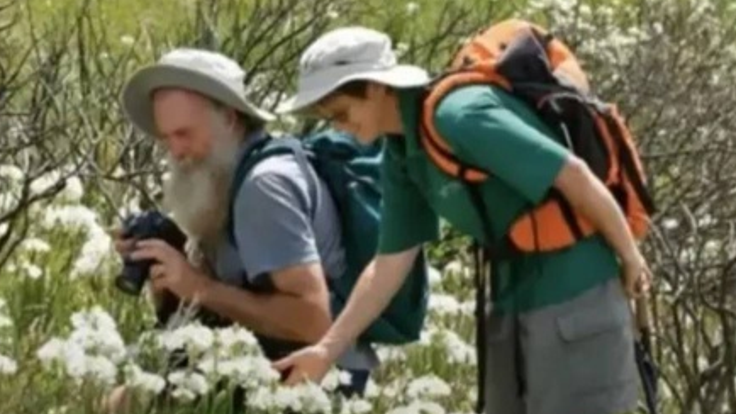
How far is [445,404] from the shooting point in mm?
12518

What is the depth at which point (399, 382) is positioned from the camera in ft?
41.9

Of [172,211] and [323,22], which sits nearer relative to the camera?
[172,211]

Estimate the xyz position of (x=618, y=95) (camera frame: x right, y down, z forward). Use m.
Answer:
(1.25, -0.55, 22.39)

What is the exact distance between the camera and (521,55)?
1025 cm

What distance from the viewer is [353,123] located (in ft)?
35.2

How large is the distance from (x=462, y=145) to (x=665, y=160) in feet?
34.0

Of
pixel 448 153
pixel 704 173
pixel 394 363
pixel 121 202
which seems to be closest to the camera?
pixel 448 153

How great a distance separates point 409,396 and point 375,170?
803 millimetres

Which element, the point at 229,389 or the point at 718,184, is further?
the point at 718,184

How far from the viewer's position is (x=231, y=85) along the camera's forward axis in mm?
11306

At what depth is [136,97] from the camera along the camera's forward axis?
11734 mm

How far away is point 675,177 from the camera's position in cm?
2021

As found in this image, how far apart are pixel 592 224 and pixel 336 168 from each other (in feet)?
4.49

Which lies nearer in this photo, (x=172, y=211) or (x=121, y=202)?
(x=172, y=211)

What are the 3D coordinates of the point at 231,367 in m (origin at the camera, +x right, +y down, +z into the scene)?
(-0.32, 0.38, 10.61)

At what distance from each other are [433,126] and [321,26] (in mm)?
12353

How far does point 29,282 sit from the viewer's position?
13689 millimetres

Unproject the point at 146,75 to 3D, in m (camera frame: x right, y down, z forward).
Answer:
(-0.57, -0.34, 11.53)

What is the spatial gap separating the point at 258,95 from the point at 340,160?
7.37m

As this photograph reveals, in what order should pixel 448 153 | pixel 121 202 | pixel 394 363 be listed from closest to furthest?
pixel 448 153 → pixel 394 363 → pixel 121 202

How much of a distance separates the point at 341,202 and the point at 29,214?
3912mm

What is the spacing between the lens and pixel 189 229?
37.7ft
